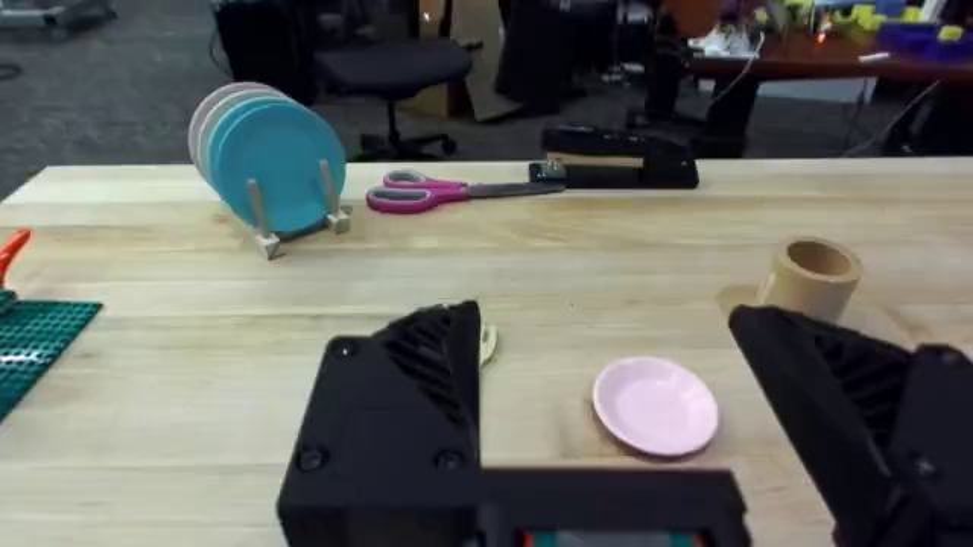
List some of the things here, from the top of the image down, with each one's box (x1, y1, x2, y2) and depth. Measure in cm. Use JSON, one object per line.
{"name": "purple plastic bin", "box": [876, 23, 973, 61], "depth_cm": 130.9}
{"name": "brown wooden desk", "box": [690, 32, 973, 157], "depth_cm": 132.1}
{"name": "black office chair", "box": [315, 38, 471, 161], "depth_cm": 190.5}
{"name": "blue plate", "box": [199, 96, 292, 191], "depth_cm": 46.9}
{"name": "blue plate", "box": [210, 102, 345, 232], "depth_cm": 48.6}
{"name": "black stapler", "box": [529, 125, 699, 190], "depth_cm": 58.7}
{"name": "brown wooden desk", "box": [0, 158, 973, 547], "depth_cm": 36.2}
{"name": "pink scissors", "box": [366, 170, 566, 214], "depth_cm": 57.5}
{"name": "brown tape roll", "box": [757, 237, 862, 324], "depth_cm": 38.9}
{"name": "green perforated basket", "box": [0, 290, 102, 422], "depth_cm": 41.8}
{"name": "pink plate", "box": [593, 357, 718, 457], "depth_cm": 36.5}

